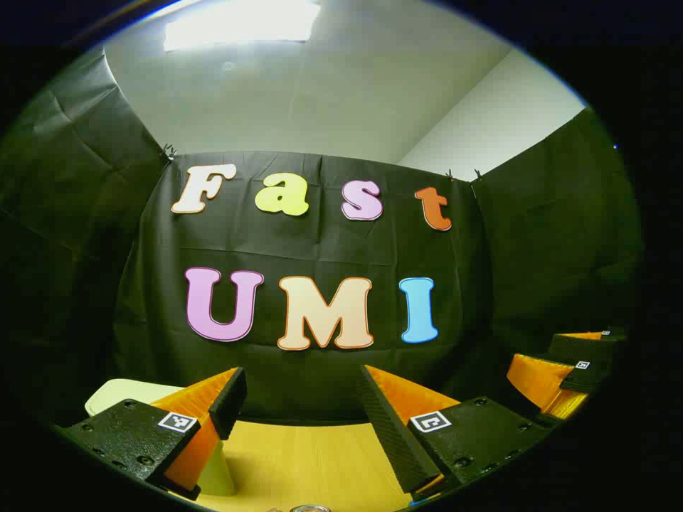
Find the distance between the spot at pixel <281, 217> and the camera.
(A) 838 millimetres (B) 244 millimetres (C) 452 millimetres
A
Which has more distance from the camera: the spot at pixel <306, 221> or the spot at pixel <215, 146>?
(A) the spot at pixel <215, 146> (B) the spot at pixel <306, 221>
A
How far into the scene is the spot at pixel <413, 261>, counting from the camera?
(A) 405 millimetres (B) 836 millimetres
B
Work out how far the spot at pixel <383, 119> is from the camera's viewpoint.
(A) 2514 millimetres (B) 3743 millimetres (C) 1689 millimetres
C
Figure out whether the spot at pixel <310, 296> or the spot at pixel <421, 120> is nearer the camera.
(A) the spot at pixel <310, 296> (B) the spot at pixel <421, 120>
A
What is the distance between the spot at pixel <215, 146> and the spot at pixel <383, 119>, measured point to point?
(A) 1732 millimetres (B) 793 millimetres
A
